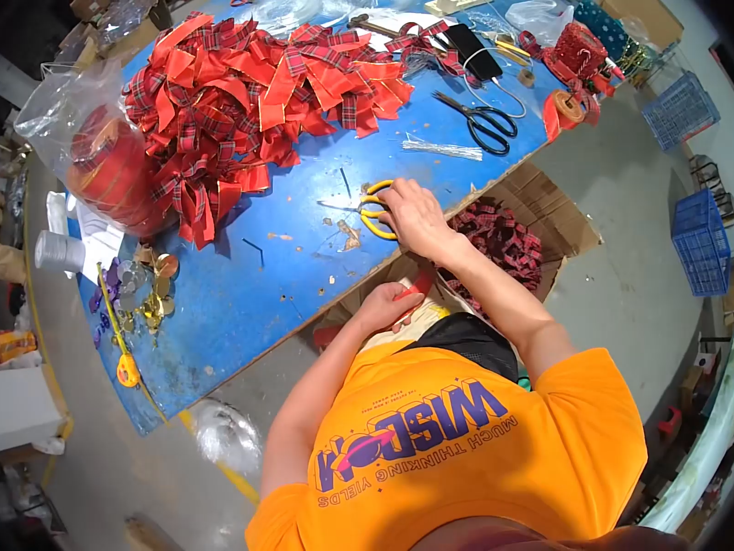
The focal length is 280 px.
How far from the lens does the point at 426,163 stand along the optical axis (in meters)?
0.472

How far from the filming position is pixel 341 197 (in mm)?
468

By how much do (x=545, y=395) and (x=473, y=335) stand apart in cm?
25.3

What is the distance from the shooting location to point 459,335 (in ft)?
1.530

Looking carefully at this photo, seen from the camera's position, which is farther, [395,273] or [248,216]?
[395,273]

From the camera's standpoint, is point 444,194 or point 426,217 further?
point 444,194

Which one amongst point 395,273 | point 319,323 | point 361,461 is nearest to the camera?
point 361,461

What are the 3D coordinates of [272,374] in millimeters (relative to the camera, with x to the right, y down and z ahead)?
(-400, 423, 1106)

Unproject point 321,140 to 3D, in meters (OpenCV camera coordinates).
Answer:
(-0.083, -0.251, 0.479)

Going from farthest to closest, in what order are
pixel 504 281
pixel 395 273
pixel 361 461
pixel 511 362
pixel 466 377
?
1. pixel 395 273
2. pixel 511 362
3. pixel 504 281
4. pixel 466 377
5. pixel 361 461

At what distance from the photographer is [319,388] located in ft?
1.270

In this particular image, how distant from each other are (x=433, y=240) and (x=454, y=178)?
16.4cm

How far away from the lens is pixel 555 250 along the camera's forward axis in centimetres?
92.8

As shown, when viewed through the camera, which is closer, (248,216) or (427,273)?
(248,216)

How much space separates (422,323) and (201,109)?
534 mm

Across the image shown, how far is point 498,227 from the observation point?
1.041m

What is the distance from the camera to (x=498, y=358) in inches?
17.07

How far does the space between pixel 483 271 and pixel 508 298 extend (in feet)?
0.178

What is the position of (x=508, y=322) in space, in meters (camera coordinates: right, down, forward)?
(0.212, 0.070, 0.379)

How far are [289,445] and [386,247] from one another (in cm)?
33.2

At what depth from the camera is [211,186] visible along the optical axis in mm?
415

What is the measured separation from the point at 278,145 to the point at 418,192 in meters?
0.272

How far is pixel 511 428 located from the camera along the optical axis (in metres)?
0.193
